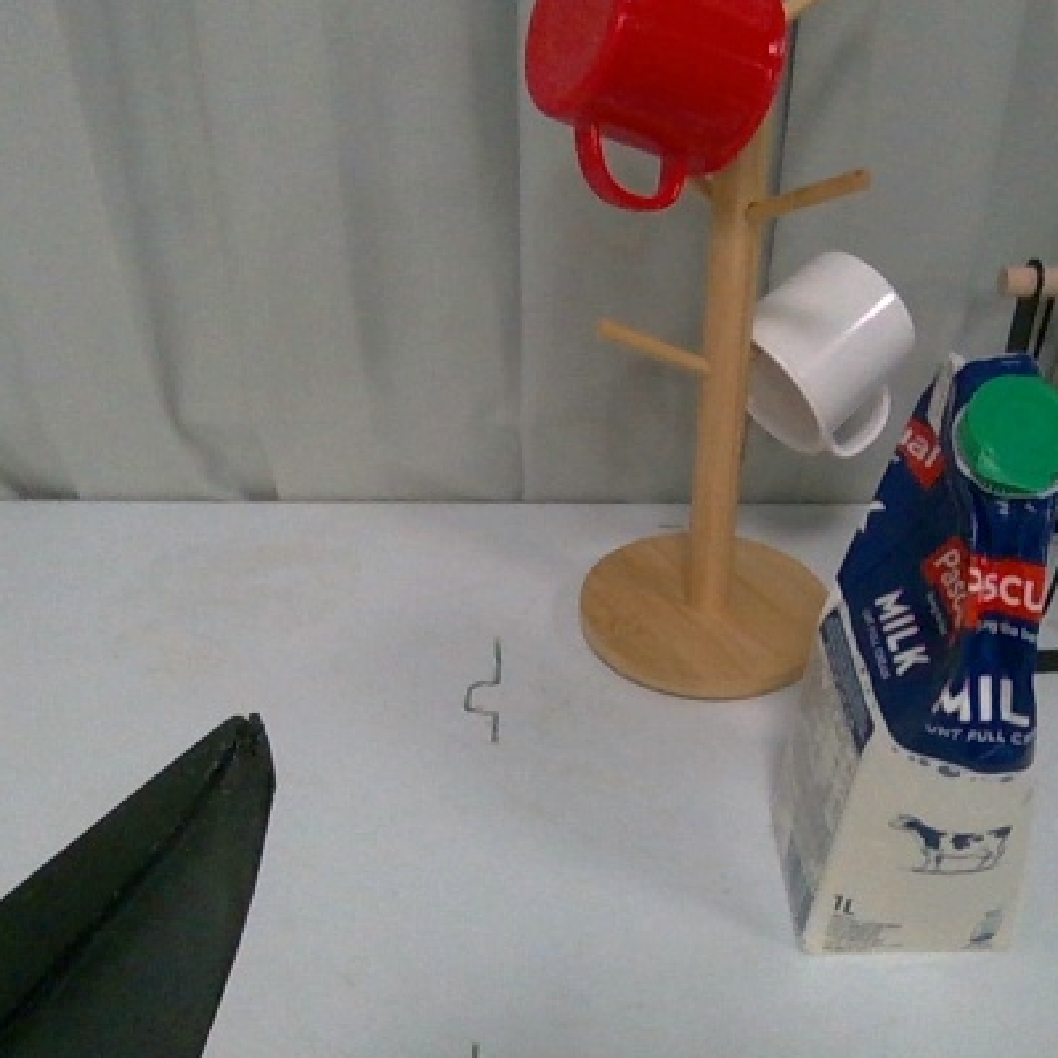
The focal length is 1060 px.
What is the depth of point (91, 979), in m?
0.070
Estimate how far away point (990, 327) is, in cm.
55.0
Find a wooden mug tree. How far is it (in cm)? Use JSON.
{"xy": [704, 613], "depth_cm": 50.9}
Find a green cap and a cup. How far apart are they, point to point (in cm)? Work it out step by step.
Green cap: at (1022, 436), depth ≈ 26.7 cm
Cup: at (833, 330), depth ≈ 44.8 cm
Difference in the image plane ≈ 5.7 cm
Depth difference = 44.8 - 26.7 = 18.1 cm
Distance = √(difference in the image plane² + depth difference²) = √(5.7² + 18.1²) = 19.0 cm
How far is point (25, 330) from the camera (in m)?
0.527
